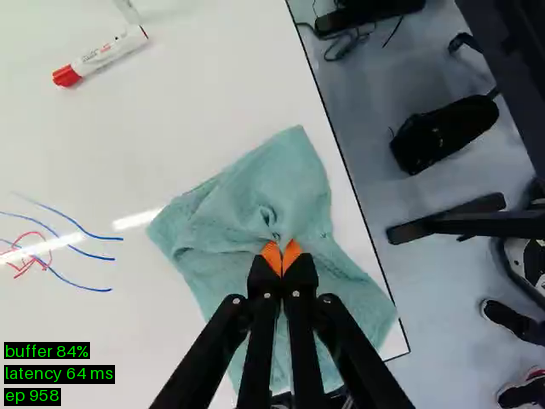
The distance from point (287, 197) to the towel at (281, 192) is 0.008 m.
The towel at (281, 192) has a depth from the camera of 0.202 m.
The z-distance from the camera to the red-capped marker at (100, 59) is 0.227 m.
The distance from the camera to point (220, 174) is 0.214 m.
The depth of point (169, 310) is 0.226 m.
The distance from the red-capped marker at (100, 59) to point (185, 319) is 0.312 m.
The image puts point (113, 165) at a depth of 0.234 m.
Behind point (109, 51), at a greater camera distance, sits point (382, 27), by 0.854 m.
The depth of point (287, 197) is 0.201 m.
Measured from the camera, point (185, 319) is 0.225 m away.
